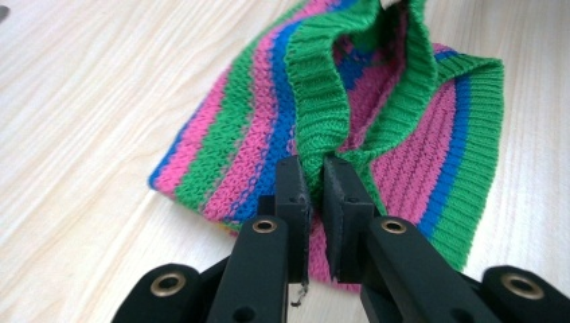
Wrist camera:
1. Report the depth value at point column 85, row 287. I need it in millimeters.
approximately 143 mm
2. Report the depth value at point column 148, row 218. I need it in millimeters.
approximately 158 mm
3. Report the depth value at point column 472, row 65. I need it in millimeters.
approximately 165 mm
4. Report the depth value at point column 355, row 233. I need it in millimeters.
approximately 75 mm
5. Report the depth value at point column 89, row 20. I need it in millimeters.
approximately 268 mm
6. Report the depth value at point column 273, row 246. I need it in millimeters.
approximately 62 mm
